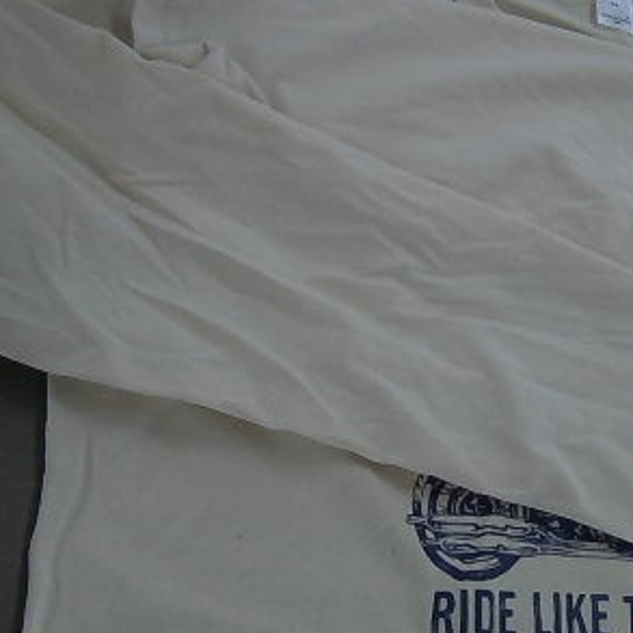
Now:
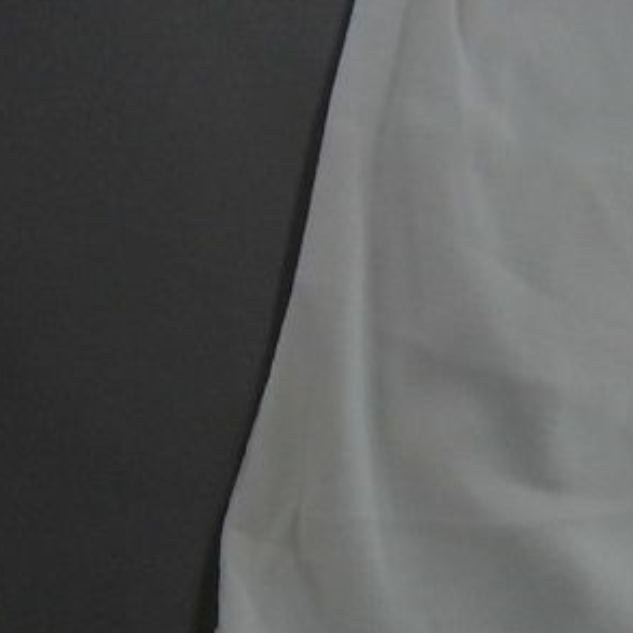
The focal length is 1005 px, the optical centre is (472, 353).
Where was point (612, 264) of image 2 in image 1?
out of view
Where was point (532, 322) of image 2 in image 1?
out of view
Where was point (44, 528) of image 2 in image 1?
out of view
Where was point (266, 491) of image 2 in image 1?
out of view
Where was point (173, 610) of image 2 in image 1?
out of view
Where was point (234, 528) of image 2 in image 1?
out of view
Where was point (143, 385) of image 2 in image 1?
out of view
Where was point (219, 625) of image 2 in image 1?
out of view
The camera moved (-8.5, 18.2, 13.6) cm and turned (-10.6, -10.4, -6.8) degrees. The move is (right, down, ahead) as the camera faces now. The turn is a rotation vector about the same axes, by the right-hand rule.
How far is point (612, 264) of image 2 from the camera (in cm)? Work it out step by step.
Match in image 1: out of view, so can't triangulate
Depth by eye ≈ 20.5 cm
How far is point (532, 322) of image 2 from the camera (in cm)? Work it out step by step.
Match in image 1: out of view, so can't triangulate
Depth by eye ≈ 20.0 cm
